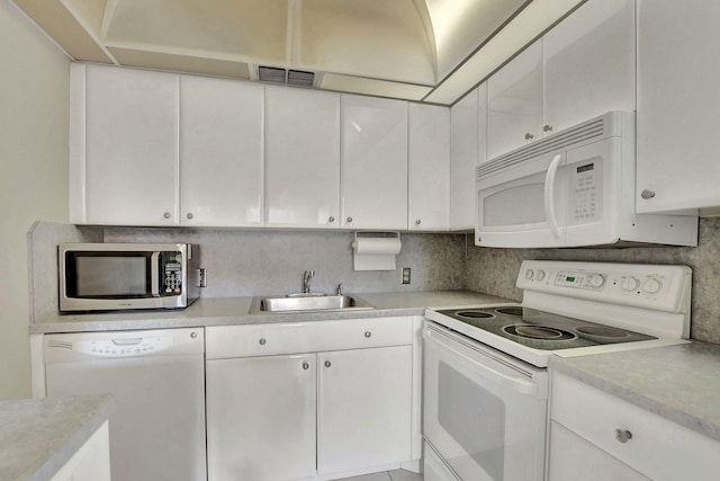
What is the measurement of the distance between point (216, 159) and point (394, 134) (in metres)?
1.04

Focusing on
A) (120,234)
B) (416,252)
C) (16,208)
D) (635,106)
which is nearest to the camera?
(635,106)

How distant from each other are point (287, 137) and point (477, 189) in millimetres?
1089

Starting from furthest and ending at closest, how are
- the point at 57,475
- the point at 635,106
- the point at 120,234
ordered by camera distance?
the point at 120,234 → the point at 635,106 → the point at 57,475

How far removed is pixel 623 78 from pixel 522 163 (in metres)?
0.43

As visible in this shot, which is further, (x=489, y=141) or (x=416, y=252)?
(x=416, y=252)

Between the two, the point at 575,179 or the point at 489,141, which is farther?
the point at 489,141

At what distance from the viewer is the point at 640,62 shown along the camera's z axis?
1.04 meters

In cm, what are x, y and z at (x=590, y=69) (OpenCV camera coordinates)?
(83, -61, 118)

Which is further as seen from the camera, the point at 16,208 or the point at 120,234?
the point at 120,234

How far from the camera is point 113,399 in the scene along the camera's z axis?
2.20 ft

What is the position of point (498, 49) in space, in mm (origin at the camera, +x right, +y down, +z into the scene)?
(641, -882, 1518)

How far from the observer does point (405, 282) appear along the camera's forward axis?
93.4 inches

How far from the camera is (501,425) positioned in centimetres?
114

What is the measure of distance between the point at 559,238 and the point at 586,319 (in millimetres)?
456

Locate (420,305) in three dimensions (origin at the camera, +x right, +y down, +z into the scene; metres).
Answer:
(0.33, 0.35, 1.79)

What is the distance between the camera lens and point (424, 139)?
2.07m

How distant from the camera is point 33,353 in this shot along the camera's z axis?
1365 mm

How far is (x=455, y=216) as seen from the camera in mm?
2059

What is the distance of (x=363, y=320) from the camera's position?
1.69m

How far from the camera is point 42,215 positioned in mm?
1428

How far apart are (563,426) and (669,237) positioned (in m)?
0.74

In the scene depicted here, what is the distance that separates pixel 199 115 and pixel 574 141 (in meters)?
1.75
